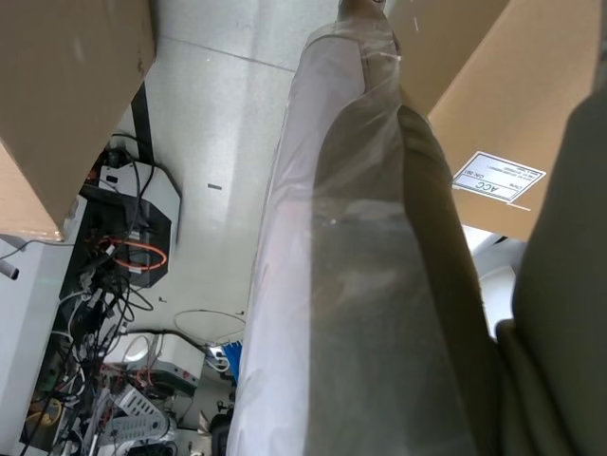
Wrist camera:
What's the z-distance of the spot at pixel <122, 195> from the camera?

about 99.1 cm

